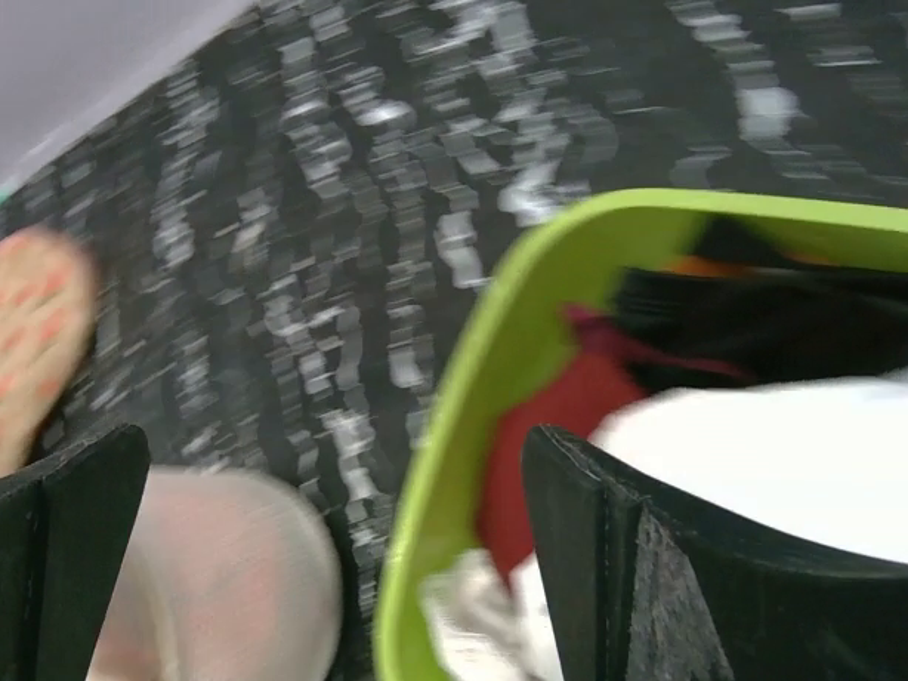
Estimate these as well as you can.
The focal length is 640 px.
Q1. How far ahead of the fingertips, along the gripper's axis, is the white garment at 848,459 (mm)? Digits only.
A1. 19

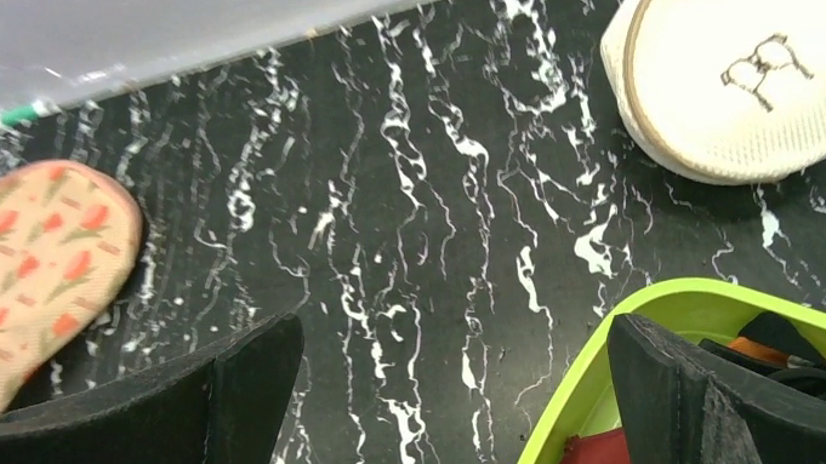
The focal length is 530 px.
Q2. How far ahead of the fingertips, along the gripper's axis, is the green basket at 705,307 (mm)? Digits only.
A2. 91

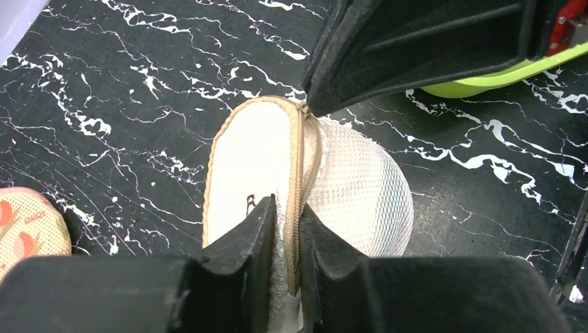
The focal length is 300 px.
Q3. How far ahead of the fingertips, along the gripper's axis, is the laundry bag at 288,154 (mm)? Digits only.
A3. 14

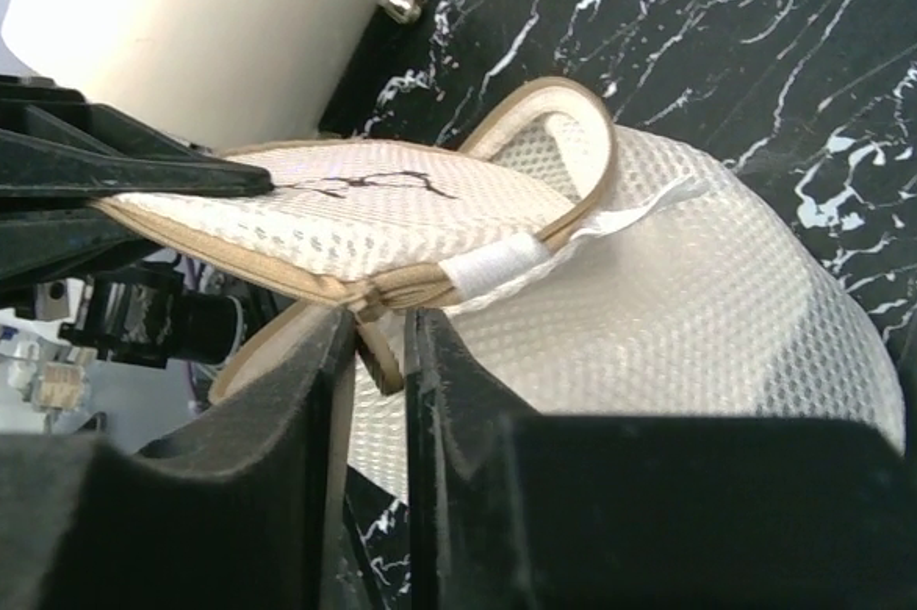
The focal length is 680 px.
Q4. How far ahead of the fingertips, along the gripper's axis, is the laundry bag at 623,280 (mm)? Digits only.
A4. 31

